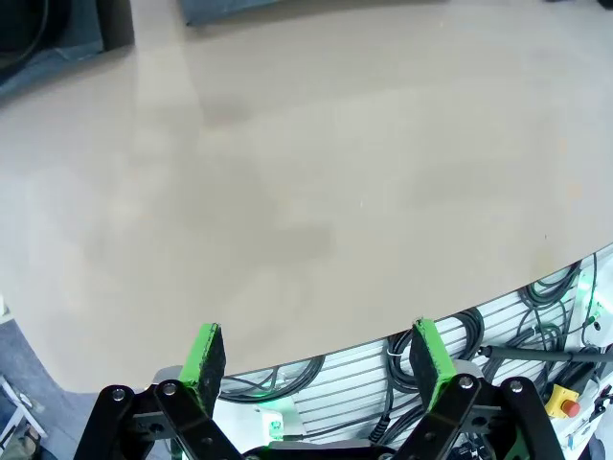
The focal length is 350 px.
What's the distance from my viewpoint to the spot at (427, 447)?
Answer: 69 mm
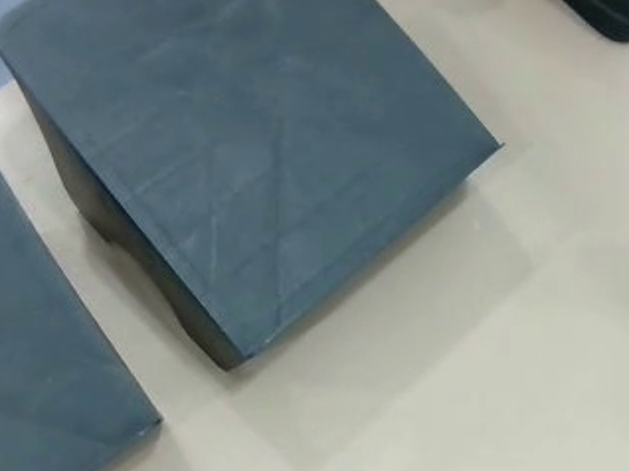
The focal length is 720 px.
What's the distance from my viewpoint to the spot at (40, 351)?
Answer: 349 mm
